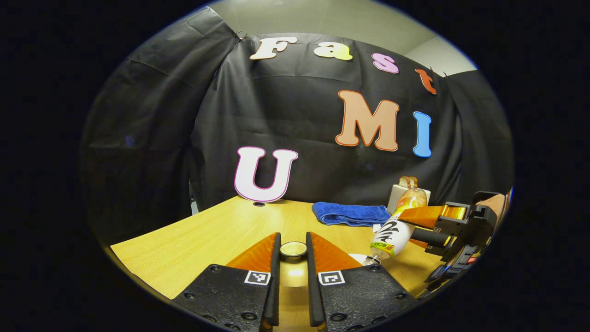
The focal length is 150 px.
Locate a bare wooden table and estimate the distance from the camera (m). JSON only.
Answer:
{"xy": [207, 235], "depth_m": 0.297}

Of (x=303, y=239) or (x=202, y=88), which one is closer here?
(x=303, y=239)

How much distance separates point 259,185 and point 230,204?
20.9cm

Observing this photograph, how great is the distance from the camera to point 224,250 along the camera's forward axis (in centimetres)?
25.1

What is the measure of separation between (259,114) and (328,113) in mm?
348

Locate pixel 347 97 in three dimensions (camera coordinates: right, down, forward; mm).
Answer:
(269, -412, 622)

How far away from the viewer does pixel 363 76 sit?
60.6cm

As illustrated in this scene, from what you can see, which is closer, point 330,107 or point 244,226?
point 244,226

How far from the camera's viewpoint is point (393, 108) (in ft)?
1.93

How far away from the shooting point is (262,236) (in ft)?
1.16

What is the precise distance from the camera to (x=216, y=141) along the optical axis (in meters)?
0.67

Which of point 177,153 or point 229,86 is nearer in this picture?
point 177,153

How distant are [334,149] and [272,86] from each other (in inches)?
19.76

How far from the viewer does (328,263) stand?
9.2cm

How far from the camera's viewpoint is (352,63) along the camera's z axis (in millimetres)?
610

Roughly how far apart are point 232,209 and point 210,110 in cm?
57.0

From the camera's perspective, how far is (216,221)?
394mm

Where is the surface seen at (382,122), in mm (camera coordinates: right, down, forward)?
(444, -268, 608)
